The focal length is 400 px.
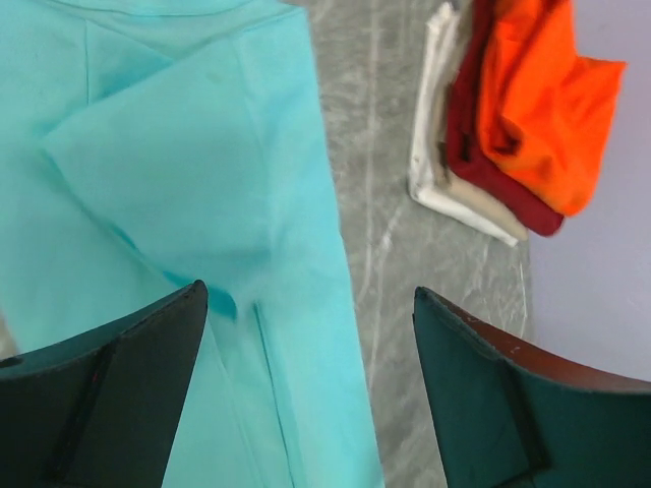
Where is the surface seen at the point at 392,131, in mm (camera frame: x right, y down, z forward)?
(70, -118, 409)

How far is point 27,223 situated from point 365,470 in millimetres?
377

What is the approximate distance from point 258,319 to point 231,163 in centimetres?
12.2

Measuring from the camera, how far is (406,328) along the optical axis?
1.463 feet

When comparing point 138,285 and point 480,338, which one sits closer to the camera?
point 480,338

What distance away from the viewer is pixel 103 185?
9.24 inches

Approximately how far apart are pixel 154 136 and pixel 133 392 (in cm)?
20.0

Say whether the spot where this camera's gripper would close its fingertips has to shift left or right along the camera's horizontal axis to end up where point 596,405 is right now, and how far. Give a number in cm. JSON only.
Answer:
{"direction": "right", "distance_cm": 4.0}

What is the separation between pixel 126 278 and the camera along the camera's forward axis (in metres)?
0.246

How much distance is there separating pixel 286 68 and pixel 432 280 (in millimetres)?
291

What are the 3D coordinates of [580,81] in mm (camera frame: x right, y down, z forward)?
(294, -189, 451)

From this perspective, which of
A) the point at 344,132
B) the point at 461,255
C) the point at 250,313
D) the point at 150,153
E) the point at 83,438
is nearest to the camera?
the point at 83,438

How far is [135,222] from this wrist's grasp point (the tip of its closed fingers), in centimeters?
15.3

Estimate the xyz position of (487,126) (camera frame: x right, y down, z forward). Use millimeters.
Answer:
(159, -117, 386)

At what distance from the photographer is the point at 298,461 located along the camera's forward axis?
347 millimetres

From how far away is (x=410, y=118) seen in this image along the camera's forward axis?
42.9 cm

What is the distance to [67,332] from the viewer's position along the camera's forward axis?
22.6cm

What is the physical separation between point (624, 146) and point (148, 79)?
62.7 centimetres

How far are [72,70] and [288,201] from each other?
16.6 centimetres

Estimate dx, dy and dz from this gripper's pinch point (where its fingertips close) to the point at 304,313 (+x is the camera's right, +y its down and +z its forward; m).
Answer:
(-0.011, 0.040, 0.196)

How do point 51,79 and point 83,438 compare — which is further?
point 51,79

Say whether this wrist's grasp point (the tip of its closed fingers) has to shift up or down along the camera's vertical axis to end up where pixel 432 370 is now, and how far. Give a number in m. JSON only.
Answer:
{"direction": "down", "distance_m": 0.021}

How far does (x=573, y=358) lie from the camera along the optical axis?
0.692 metres

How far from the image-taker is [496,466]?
3.04 inches

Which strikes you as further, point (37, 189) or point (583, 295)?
point (583, 295)

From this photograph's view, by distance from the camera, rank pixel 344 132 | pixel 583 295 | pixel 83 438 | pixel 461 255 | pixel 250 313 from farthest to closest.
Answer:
pixel 583 295
pixel 461 255
pixel 344 132
pixel 250 313
pixel 83 438

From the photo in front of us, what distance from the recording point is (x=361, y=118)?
37.8 centimetres
